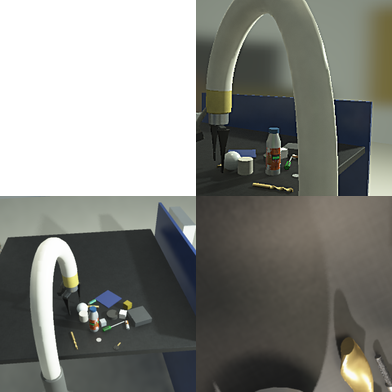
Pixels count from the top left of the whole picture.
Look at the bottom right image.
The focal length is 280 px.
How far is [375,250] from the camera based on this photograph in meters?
0.112

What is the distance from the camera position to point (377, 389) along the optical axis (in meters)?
0.135

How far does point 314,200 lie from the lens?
0.103 m

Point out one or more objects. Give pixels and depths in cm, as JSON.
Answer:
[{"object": "bolt", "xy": [386, 374], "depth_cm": 12.8}]

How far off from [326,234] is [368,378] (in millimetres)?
61

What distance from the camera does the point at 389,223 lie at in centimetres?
10.9

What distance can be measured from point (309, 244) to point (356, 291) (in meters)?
0.028

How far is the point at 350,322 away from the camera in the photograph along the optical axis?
12.1 cm

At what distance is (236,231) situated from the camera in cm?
10.3

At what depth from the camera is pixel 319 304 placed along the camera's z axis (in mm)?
117

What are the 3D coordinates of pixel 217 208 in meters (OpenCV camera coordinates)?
(-0.027, -0.030, 0.100)

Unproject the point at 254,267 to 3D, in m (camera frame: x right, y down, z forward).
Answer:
(-0.015, -0.010, 0.108)

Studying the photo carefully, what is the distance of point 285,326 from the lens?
118 mm
